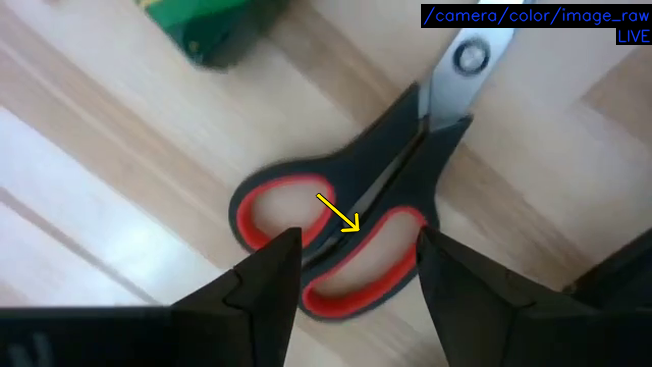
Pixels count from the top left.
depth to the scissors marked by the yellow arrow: 134mm
